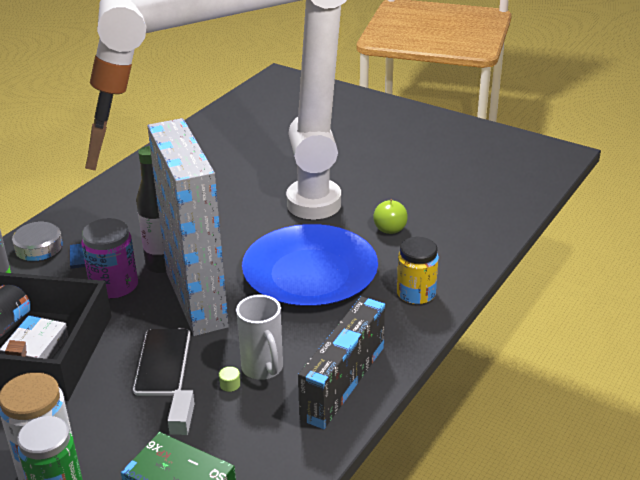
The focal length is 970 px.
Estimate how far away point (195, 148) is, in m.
1.476
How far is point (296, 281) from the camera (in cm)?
167.9
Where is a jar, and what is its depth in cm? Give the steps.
Pixel: (48, 450)
Edges: (20, 457), (74, 445)
Apparent size = sqrt((74 - 20)^2 + (457 - 445)^2) = 55 px
Real size: about 6.4 cm
Distance from the camera = focal length * real size / apparent size = 970 * 6.4 / 55 = 112.9 cm
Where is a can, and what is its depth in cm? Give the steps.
Pixel: (37, 241)
Edges: (14, 246), (60, 236)
Apparent size = sqrt((60 - 14)^2 + (246 - 236)^2) = 47 px
Real size: about 8.1 cm
Distance from the camera = focal length * real size / apparent size = 970 * 8.1 / 47 = 167.2 cm
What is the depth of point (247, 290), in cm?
166.6
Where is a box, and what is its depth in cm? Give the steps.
Pixel: (189, 224)
Edges: (176, 119), (204, 332)
Apparent size = sqrt((204 - 176)^2 + (332 - 119)^2) = 215 px
Real size: about 34.6 cm
Distance from the camera = focal length * real size / apparent size = 970 * 34.6 / 215 = 156.1 cm
